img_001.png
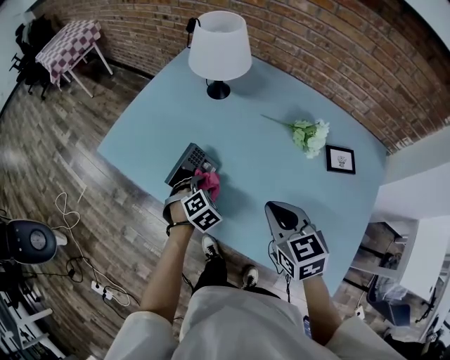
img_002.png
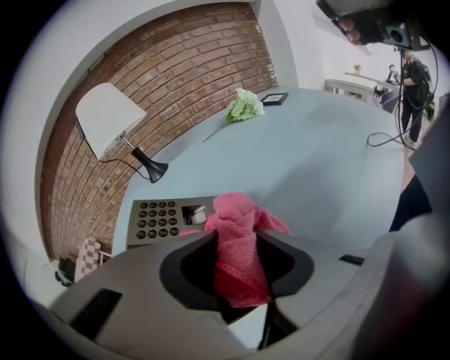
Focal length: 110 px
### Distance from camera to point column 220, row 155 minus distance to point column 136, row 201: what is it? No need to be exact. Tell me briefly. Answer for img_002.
That's about 7 inches.

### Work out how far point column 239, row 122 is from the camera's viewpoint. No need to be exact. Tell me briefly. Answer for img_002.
Roughly 15 inches.

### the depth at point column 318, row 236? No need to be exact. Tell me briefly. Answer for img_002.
That's 4 inches.

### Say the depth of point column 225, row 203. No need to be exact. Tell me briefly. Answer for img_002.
It's about 4 inches away.

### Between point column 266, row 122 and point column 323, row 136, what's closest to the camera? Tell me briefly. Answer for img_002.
Going with point column 323, row 136.

